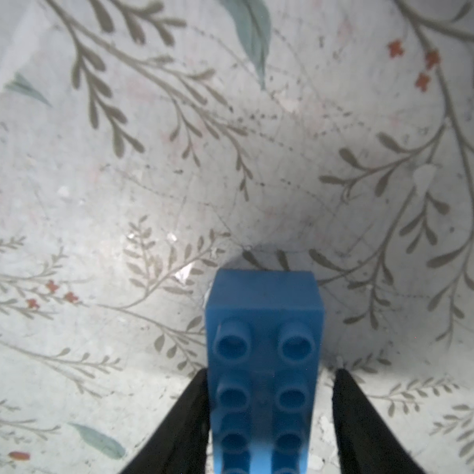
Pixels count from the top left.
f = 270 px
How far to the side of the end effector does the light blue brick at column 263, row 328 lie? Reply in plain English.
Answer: 4 mm left.
